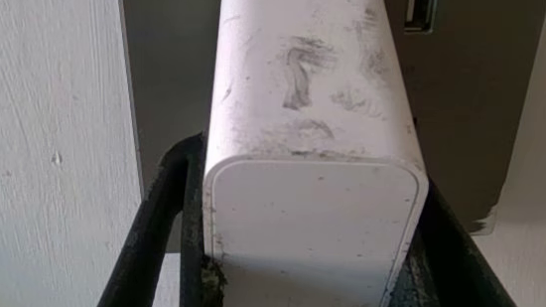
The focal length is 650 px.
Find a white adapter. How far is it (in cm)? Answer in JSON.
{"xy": [314, 186], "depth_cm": 9.0}
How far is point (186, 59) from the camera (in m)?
0.13
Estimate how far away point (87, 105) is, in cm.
14.6
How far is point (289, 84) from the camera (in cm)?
9.6
